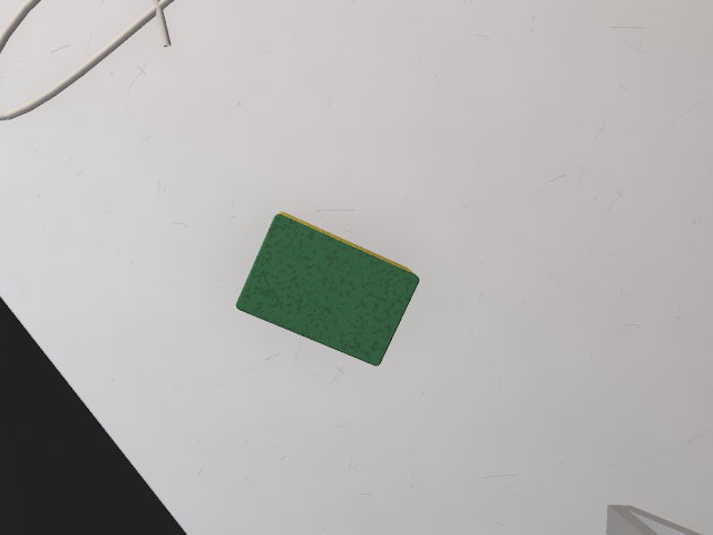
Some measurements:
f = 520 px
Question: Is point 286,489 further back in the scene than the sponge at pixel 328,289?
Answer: Yes

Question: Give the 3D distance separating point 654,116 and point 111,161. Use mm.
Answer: 326

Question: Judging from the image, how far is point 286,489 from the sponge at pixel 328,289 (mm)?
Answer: 144

